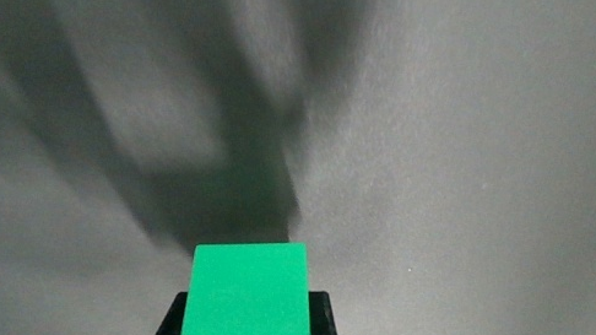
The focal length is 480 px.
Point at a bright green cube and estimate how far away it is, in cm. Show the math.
Position in the image: (248, 322)
Endpoints: (183, 323), (309, 323)
Apparent size = 309 - 183 = 126 px
True size ≈ 3.5 cm
Distance = focal length * true size / apparent size = 480 * 3.5 / 126 = 13.3 cm
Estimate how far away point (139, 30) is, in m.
0.116
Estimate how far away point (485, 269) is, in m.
0.194
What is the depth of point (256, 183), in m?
0.153
